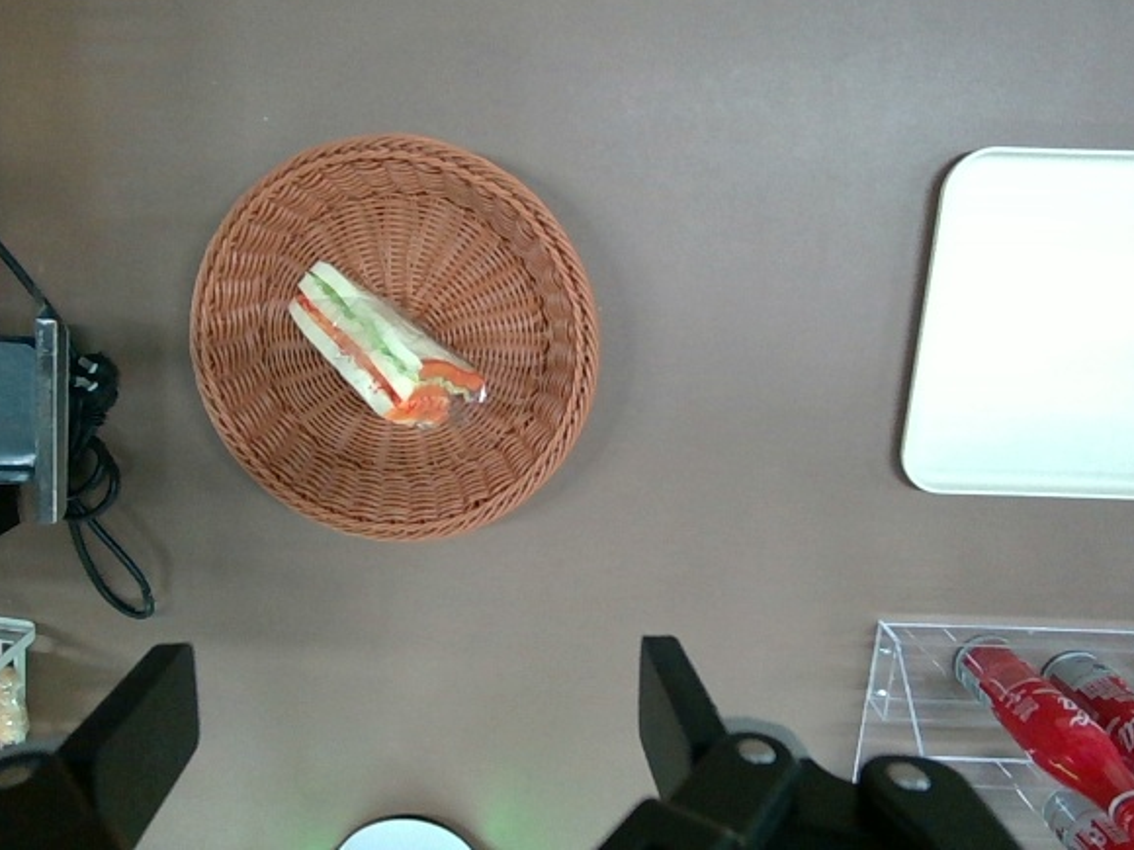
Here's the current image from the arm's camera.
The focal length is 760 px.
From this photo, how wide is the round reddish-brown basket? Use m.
approximately 0.292 m

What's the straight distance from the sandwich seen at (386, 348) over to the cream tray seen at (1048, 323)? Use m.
approximately 0.502 m

